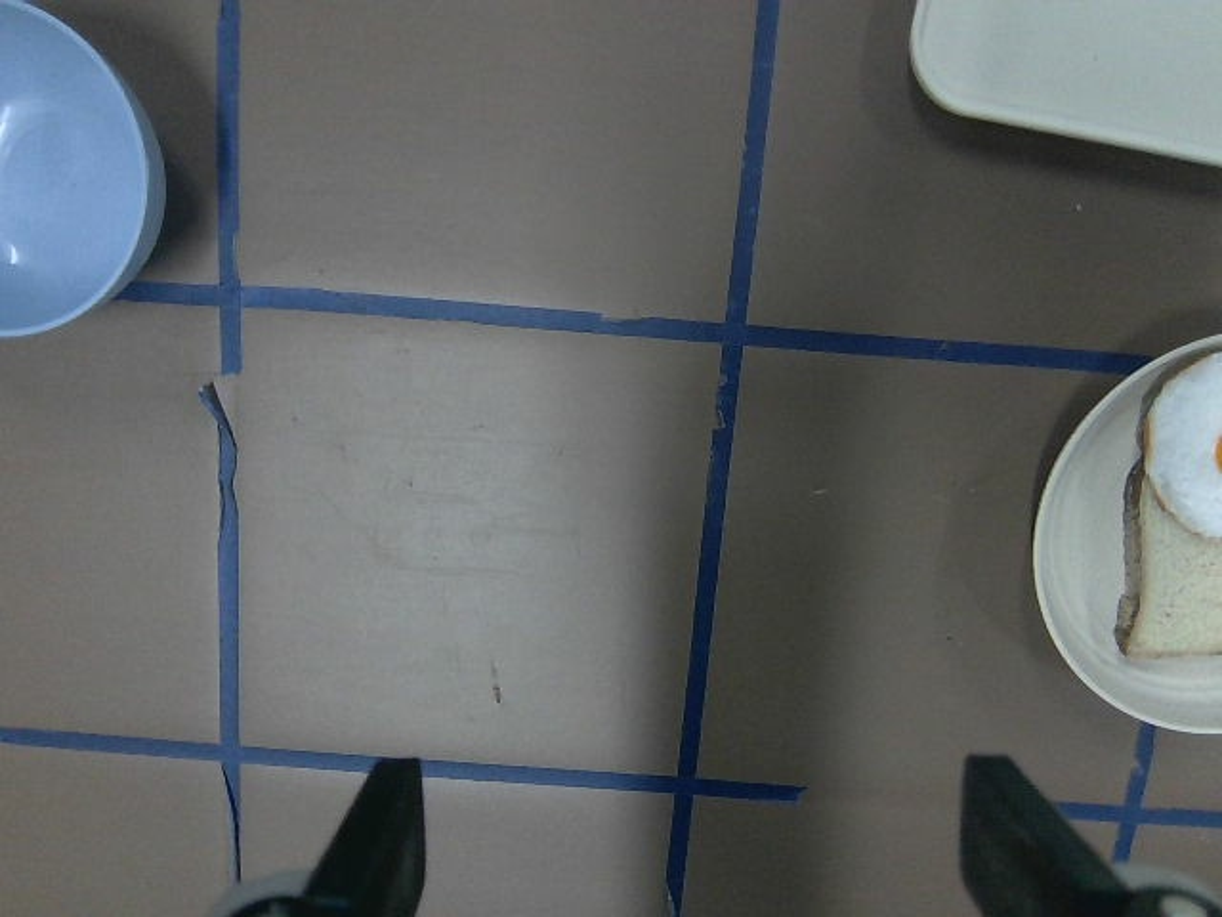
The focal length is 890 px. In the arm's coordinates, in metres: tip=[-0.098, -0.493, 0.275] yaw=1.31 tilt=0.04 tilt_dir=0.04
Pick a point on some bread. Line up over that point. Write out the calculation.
Bread: pixel (1169, 616)
Spot straight below the gripper: (639, 494)
Gap right in the image ≈ 0.259 m
Gap up in the image ≈ -0.063 m
Image right, in the arm's axes = (cos(yaw), sin(yaw)) = (cos(1.31), sin(1.31)) = (0.258, 0.966)
Image up, in the arm's axes = (-sin(yaw), cos(yaw)) = (-0.966, 0.258)
Move = gap right · image right + gap up · image up = 0.259 · (0.258, 0.966) + (-0.063) · (-0.966, 0.258) = (0.128, 0.234) m
Target = tip + move = (-0.098, -0.493) + (0.128, 0.234) = (0.030, -0.259) m
Distance to move = √(0.128² + 0.234²) = 0.267 m
Lined up to begin with (within 0.02 m)? 0.267 ≥ 0.02, so no
